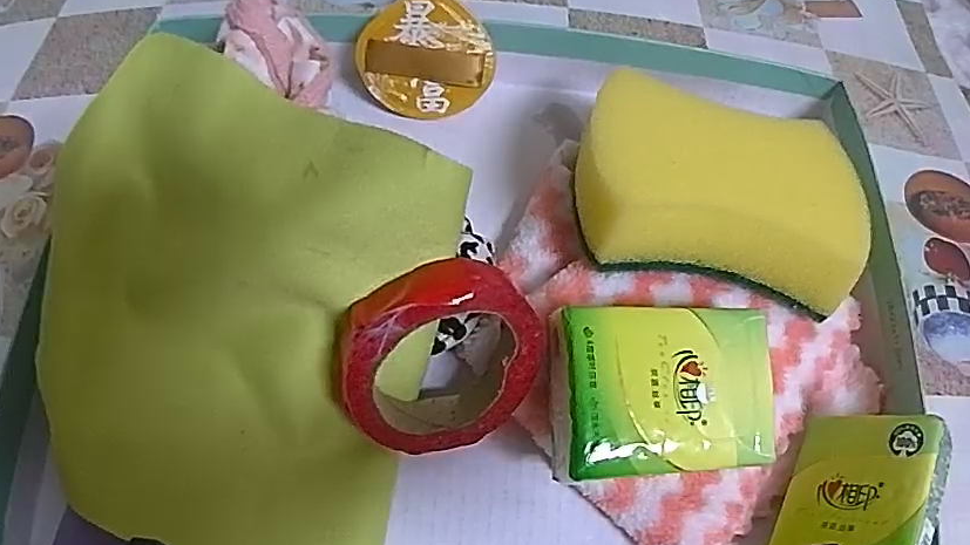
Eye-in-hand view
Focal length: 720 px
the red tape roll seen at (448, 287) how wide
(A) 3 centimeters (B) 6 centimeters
(B) 6 centimeters

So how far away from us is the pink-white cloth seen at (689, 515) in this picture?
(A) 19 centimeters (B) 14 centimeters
(A) 19 centimeters

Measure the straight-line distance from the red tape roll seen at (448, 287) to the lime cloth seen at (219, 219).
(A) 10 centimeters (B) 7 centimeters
(B) 7 centimeters

